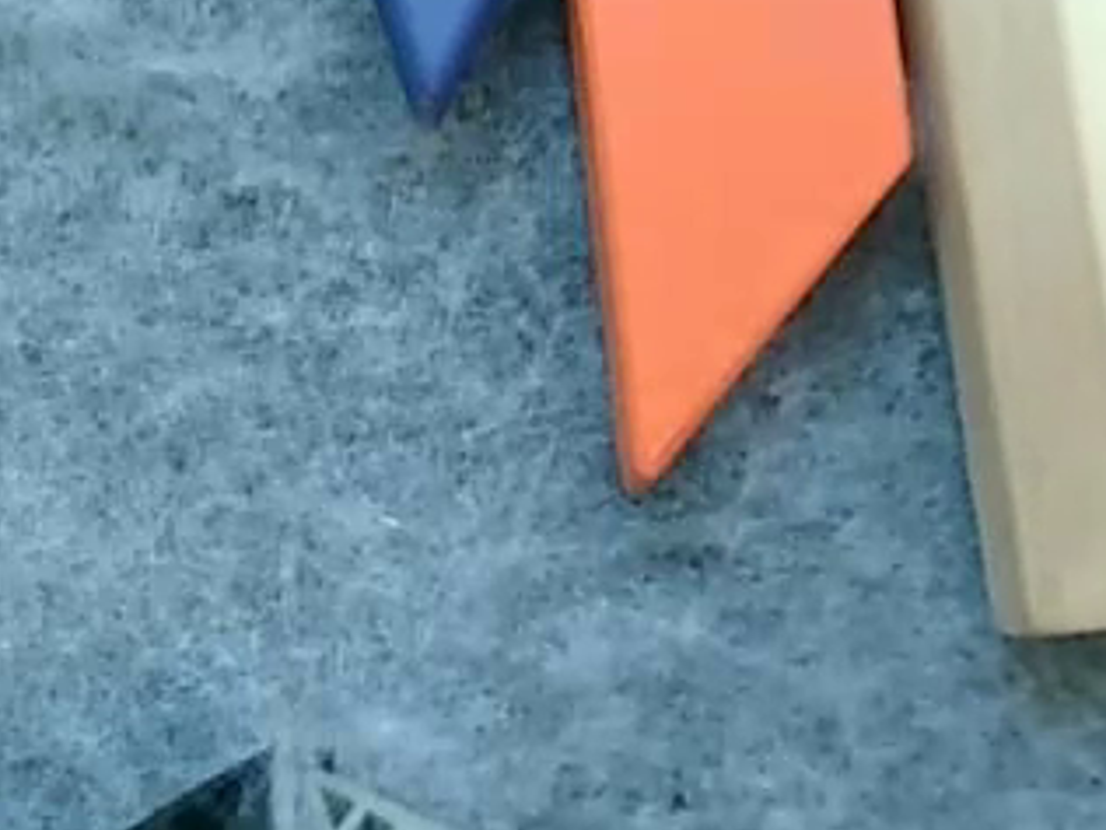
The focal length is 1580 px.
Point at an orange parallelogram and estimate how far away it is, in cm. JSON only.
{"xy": [740, 75], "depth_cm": 12.3}
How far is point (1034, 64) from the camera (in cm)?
12.8
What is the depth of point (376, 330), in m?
0.133
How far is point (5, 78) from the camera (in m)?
0.136
